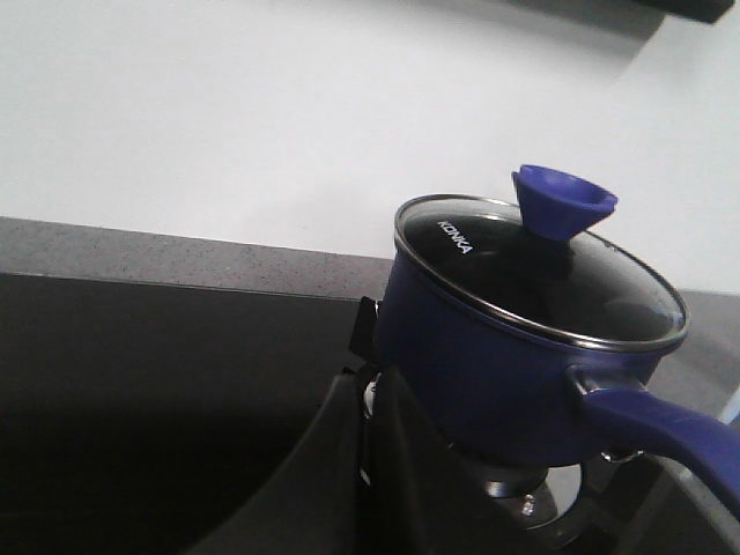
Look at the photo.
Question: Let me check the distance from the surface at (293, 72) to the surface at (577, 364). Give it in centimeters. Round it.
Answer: Roughly 37 cm.

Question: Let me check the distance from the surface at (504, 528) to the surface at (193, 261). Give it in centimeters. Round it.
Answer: Roughly 50 cm.

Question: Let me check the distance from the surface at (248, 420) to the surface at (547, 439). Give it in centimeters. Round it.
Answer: Roughly 19 cm.

